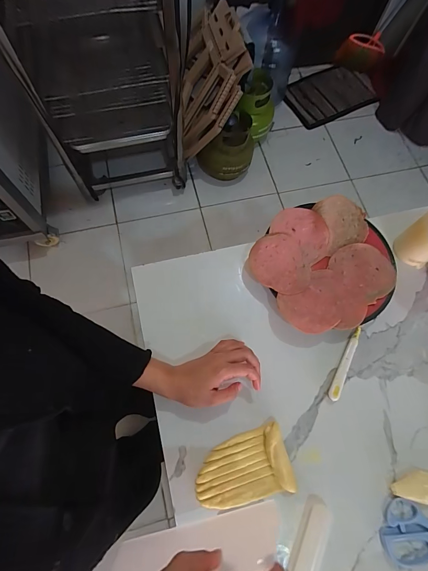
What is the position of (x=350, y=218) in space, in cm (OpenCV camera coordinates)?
(23.5, -11.6, 53.3)

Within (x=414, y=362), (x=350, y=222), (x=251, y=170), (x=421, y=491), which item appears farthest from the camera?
(x=251, y=170)

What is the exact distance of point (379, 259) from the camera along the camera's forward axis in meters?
0.51

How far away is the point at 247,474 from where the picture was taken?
414 millimetres

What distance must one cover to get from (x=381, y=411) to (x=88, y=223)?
55.61 inches

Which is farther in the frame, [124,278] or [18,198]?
[124,278]

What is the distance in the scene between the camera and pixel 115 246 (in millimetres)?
1460

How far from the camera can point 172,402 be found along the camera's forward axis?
1.459ft

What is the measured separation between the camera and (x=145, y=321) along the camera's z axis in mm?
484

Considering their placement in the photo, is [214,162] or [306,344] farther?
[214,162]

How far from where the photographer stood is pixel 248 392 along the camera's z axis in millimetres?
450

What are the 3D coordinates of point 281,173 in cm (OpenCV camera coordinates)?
(37.1, -61.2, 169.1)

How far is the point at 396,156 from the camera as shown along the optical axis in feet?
5.61

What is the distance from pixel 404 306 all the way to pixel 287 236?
0.22 meters

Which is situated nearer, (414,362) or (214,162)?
(414,362)

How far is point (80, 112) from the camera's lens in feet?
3.47

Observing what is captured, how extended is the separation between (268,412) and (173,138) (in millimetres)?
1177

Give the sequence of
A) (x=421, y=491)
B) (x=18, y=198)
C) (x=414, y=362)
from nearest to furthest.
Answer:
(x=421, y=491)
(x=414, y=362)
(x=18, y=198)

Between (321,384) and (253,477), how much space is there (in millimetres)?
160

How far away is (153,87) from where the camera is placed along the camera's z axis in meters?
1.08

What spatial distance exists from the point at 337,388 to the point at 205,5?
5.747 feet

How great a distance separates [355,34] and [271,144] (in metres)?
0.79

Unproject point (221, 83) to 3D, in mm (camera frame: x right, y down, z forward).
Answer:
(31, -827, 1263)
